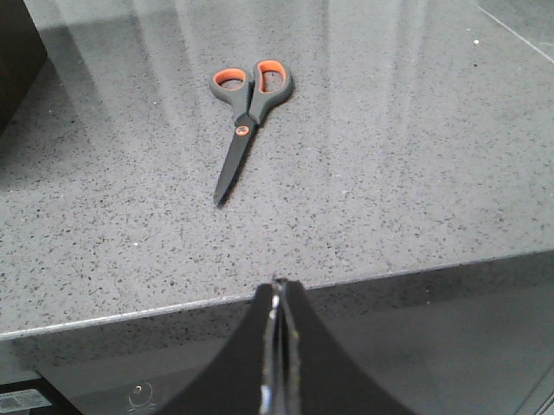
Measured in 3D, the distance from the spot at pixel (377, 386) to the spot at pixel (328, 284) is 17.5 cm.
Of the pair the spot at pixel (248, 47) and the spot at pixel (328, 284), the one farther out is the spot at pixel (248, 47).
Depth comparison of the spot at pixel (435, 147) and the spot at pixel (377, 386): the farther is the spot at pixel (435, 147).
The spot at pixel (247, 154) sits 34.0 cm from the camera.
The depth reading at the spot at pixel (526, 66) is 40.3 cm.
